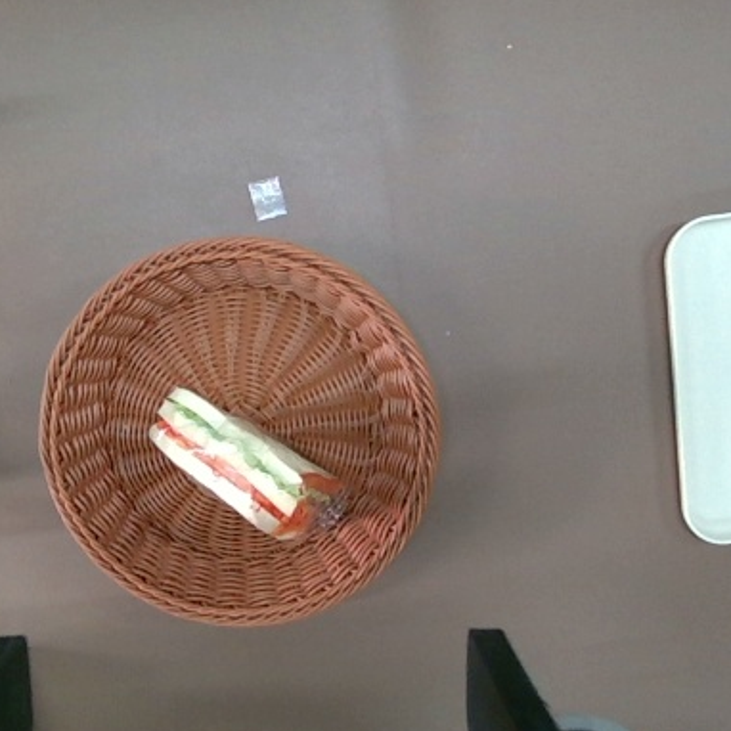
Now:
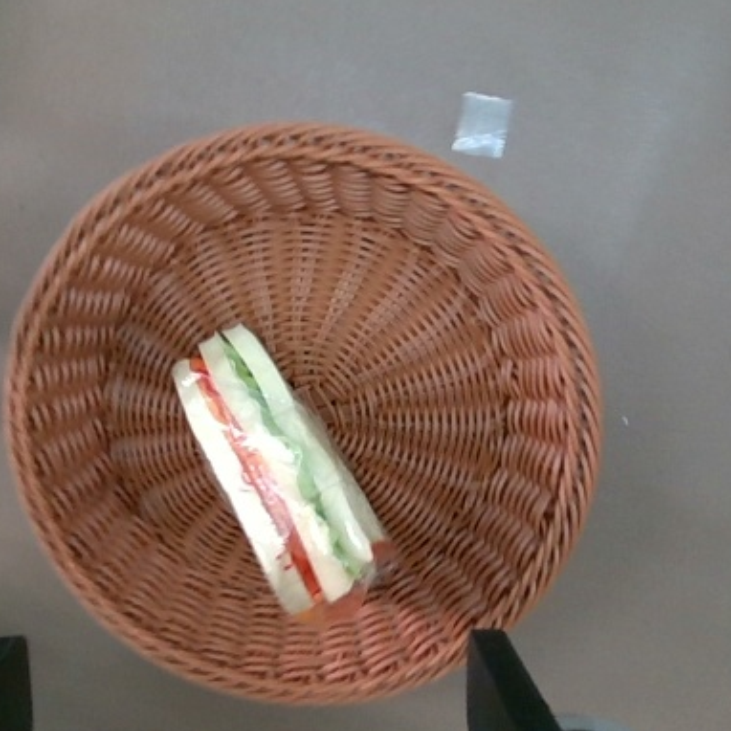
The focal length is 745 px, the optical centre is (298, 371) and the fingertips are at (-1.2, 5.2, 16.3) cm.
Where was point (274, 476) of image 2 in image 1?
[230, 463]
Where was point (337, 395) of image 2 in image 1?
[258, 402]
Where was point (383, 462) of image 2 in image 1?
[307, 431]
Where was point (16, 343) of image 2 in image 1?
[45, 462]
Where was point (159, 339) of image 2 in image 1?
[133, 421]
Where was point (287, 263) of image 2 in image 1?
[188, 336]
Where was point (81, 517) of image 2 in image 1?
[136, 555]
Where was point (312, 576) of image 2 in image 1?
[275, 508]
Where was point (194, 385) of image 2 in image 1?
[164, 437]
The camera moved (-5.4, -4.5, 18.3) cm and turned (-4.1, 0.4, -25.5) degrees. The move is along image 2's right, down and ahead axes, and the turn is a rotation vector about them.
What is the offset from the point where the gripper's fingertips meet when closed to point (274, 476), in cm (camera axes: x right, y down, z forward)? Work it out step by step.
In image 1: (230, 463)
Lens distortion: small
Corrected for the turn = (230, 463) rotated by (4.1, -0.4, 25.5) degrees = (204, 372)
Shift in y = 372 - 476 = -104 px
Pixels from centre = 372 - 371 = 1 px
Depth = (focal length * move down - pixels from centre * move ahead) / shift = (745 * (-4.5) - 1 * 18.3) / (-104) = (-3352.5 - 18.3) / (-104) = -3370.8 / (-104) = 32.4 cm
Right of the camera = (x - centre x) * depth / focal length = (274 - 298) * 32.4 / 745 = -1.0 cm
Down from the camera = (y - centre y) * depth / focal length = (476 - 371) * 32.4 / 745 = 4.6 cm
From the fingertips = (right, down, depth) - fingertips = (-1.0, 4.6, 32.4) - (-1.2, 5.2, 16.3) = (0.2, -0.6, 16.1) cm
Between the fingers? no
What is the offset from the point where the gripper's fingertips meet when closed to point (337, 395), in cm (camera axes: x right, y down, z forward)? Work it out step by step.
In image 1: (258, 402)
Lens distortion: small
Corrected for the turn = (258, 402) rotated by (4.1, -0.4, 25.5) degrees = (255, 329)
Shift in x = 255 - 337 = -82 px
Pixels from centre = 255 - 298 = -43 px
Depth = (focal length * move right - pixels from centre * move ahead) / shift = (745 * (-5.4) - (-43) * 18.3) / (-82) = (-4023 - (-786.9)) / (-82) = -3236.1 / (-82) = 39.5 cm
Right of the camera = (x - centre x) * depth / focal length = (337 - 298) * 39.5 / 745 = 2.1 cm
Down from the camera = (y - centre y) * depth / focal length = (395 - 371) * 39.5 / 745 = 1.3 cm
From the fingertips = (right, down, depth) - fingertips = (2.1, 1.3, 39.5) - (-1.2, 5.2, 16.3) = (3.3, -3.9, 23.2) cm
Between the fingers? no
